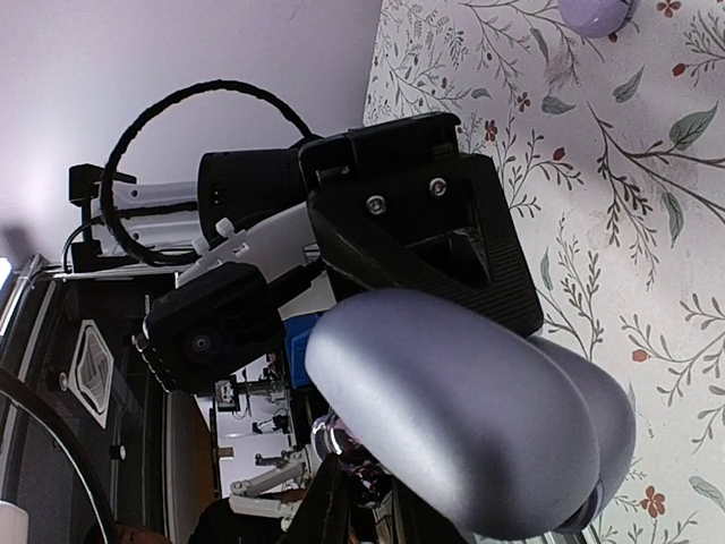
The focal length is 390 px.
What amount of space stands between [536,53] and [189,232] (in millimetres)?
298

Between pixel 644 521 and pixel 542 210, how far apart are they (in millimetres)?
211

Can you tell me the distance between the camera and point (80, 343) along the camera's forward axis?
10.118ft

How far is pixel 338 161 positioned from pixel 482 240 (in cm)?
6.3

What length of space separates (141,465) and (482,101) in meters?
4.678

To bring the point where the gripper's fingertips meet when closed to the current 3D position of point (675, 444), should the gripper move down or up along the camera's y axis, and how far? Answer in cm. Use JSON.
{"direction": "down", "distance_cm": 3.7}

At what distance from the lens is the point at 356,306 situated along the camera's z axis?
6.9 centimetres

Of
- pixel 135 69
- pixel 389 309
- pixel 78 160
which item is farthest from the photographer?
pixel 78 160

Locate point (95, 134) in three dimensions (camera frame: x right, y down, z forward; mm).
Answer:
(-491, -247, 559)

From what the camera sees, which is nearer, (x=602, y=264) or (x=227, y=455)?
(x=602, y=264)

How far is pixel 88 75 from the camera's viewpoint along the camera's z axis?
19.13 inches

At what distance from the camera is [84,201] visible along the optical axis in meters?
0.279

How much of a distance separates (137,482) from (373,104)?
456.7 cm

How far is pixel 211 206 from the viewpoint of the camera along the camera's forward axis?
0.202 meters

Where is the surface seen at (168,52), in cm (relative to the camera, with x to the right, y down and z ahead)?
(-32.3, -35.8, 51.2)

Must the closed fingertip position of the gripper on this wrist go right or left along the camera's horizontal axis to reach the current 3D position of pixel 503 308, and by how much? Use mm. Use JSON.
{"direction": "right", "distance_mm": 29}

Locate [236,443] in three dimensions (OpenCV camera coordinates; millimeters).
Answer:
(-1192, 1620, 3219)

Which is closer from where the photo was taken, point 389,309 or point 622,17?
point 389,309

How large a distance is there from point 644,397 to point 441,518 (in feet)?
0.561

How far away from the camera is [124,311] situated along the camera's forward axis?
3.021ft

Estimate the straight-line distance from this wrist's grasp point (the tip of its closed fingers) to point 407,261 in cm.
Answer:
5.6

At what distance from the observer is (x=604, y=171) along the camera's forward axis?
186 millimetres

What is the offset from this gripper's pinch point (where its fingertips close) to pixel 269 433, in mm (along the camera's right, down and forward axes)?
(-900, 1493, 3259)

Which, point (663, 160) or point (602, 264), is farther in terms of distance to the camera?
point (602, 264)

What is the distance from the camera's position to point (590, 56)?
0.178 meters

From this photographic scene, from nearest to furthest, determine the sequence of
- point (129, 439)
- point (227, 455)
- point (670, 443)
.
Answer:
point (670, 443) → point (227, 455) → point (129, 439)

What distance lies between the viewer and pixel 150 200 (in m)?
0.276
